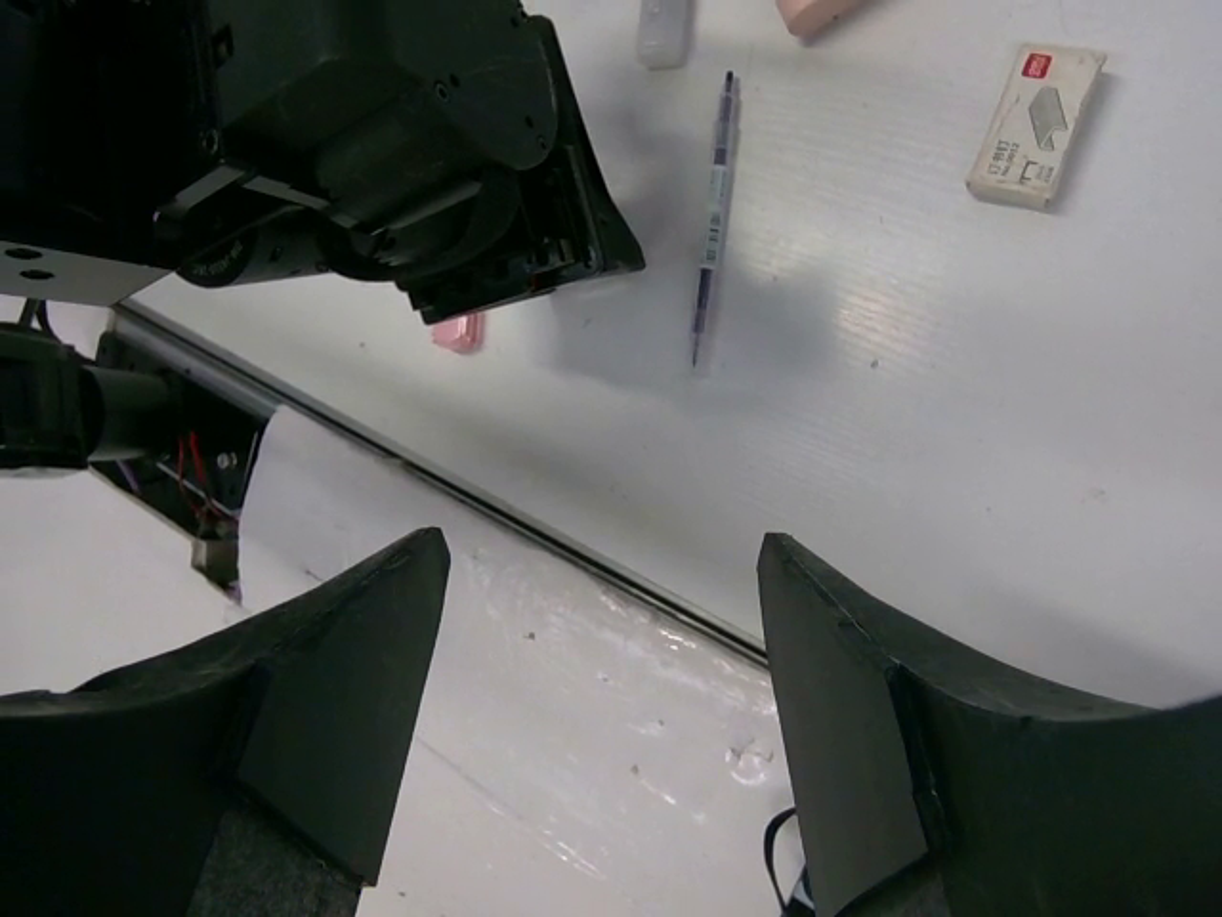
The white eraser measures 0.030 metres across.
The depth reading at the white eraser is 0.280 metres.
